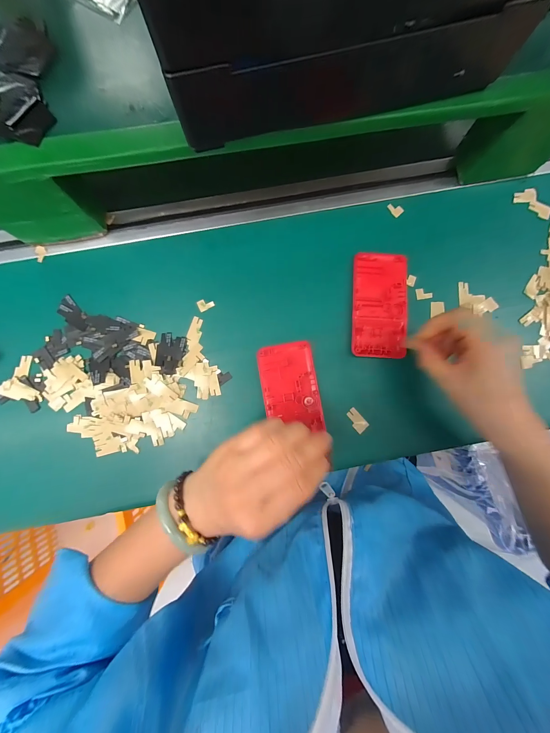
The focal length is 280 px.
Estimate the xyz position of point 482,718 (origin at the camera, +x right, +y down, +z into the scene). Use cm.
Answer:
(11.2, 18.9, 14.8)

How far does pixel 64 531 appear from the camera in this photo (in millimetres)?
944

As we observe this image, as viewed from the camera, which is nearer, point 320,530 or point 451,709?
point 451,709

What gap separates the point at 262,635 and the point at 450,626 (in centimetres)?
12.7

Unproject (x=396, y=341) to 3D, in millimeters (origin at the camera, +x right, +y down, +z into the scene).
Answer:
(140, -28, 315)

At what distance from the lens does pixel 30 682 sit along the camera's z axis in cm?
20.5

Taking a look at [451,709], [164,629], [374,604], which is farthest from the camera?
[164,629]

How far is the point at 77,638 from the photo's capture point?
0.221 meters

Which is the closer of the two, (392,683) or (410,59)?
(392,683)

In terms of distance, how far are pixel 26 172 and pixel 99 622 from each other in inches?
14.72

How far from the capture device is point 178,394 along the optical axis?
0.313 metres

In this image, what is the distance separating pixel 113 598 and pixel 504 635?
0.288 m

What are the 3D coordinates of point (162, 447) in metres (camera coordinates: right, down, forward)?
(-0.128, 0.092, 0.313)

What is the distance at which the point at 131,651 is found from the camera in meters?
0.199

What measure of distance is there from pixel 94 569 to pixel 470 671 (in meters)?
0.286

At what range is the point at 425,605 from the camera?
197mm

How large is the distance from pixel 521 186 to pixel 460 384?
287 mm

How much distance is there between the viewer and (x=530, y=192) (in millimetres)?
338

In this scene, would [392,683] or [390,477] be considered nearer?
[392,683]

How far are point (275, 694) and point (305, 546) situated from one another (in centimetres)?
8.4

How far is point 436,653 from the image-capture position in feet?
0.566

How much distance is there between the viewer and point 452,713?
151 millimetres

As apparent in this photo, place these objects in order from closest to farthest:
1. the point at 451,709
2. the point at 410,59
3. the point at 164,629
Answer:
the point at 451,709, the point at 164,629, the point at 410,59
